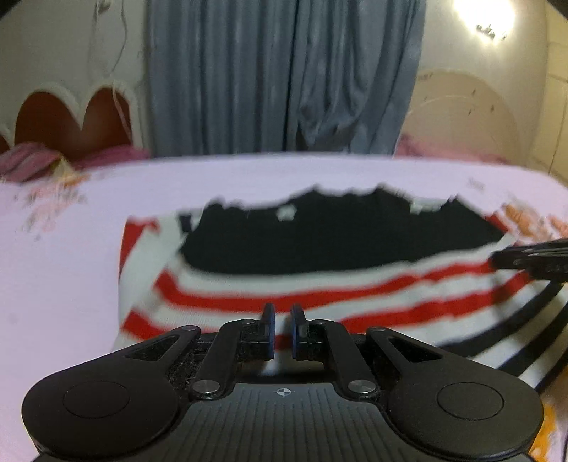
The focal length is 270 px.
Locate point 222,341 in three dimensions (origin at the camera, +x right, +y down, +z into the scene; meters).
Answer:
(-0.021, 0.032, 0.086)

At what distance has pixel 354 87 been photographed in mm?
1135

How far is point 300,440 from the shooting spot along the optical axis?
0.044 meters

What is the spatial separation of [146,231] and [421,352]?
9.03 inches

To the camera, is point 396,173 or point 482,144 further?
point 482,144

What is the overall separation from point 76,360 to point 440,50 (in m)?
2.020

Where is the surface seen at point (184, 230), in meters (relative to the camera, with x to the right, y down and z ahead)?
(-0.096, -0.016, 0.244)

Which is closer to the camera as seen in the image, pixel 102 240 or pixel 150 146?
pixel 102 240

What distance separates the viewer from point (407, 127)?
1.443 m

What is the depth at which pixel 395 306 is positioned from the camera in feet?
0.557

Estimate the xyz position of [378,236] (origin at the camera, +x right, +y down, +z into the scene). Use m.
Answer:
(0.094, -0.010, 0.256)

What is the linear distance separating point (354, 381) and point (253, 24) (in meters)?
1.460

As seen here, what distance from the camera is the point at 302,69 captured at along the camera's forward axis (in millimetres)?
1132

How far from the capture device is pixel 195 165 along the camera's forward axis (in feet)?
1.275

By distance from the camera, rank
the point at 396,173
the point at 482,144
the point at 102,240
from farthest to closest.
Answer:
the point at 482,144
the point at 396,173
the point at 102,240

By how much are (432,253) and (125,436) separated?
0.856ft

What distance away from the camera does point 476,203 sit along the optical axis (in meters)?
0.353

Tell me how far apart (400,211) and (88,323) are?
13.40 inches

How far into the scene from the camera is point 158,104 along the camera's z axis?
112.6cm

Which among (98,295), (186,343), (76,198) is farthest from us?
(76,198)

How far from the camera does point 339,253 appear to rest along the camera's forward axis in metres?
0.231

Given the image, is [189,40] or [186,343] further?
[189,40]

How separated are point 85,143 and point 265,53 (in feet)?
3.710
